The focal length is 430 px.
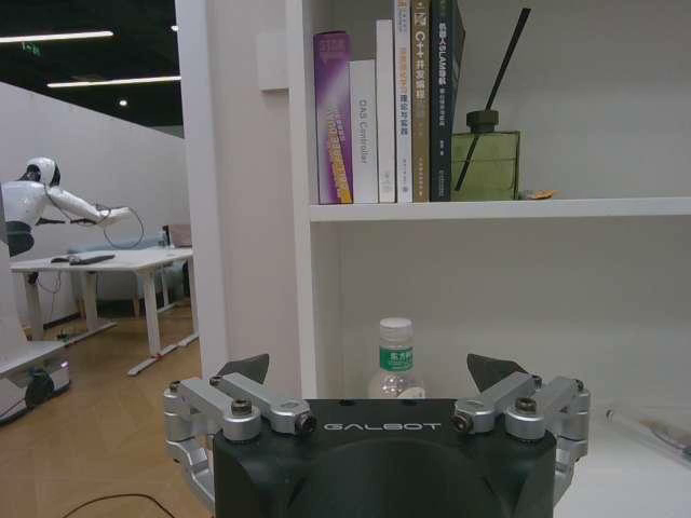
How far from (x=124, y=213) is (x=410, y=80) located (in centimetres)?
269.4

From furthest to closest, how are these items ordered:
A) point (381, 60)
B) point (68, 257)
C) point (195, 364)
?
point (68, 257)
point (195, 364)
point (381, 60)

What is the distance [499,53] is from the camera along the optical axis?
0.64 m

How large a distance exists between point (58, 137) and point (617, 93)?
458.0 centimetres

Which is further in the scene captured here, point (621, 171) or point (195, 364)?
point (195, 364)

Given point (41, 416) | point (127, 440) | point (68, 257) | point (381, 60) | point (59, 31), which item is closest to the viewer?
point (381, 60)

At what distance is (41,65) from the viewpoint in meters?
5.52

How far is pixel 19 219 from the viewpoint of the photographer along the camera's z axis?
2.35 meters

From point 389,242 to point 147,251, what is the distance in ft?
11.66

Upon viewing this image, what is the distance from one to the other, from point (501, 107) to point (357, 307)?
0.39 meters

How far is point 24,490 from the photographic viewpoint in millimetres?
1678

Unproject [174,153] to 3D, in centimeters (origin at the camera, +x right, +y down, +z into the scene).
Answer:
(-230.3, -148.5, 566.2)

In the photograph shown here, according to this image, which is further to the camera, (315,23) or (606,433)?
(606,433)

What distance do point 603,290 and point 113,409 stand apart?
8.141 feet

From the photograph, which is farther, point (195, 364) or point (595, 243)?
point (195, 364)

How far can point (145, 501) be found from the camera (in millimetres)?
1598

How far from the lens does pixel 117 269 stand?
2.88m

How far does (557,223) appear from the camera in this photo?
26.37 inches

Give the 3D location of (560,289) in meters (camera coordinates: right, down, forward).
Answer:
(0.347, 0.041, 0.684)

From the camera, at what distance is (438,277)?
27.68 inches

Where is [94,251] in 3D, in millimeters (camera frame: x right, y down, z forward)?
(-2244, -113, 3760)

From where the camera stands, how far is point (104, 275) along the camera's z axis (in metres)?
4.19

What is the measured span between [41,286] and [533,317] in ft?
14.13
